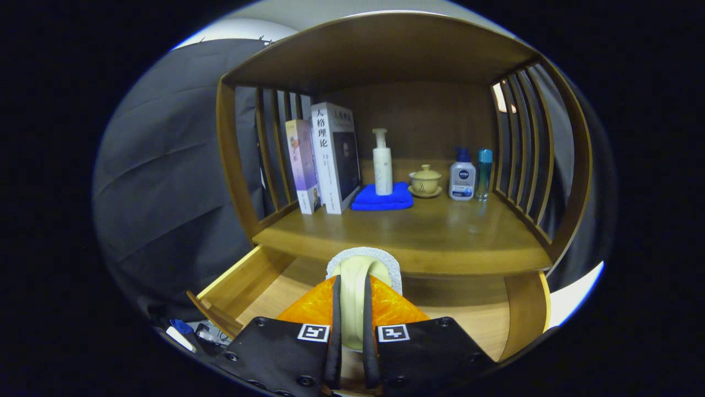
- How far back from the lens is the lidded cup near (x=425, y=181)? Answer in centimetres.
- Close to 39.3 centimetres.
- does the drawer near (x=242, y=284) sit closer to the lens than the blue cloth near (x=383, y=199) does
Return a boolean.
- True
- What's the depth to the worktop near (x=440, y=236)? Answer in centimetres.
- Estimated at 26.4 centimetres.
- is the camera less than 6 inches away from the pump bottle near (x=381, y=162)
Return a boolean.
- False
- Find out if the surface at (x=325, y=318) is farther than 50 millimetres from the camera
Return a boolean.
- True
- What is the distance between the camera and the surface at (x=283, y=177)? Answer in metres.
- Roughly 0.403 metres from the viewpoint.
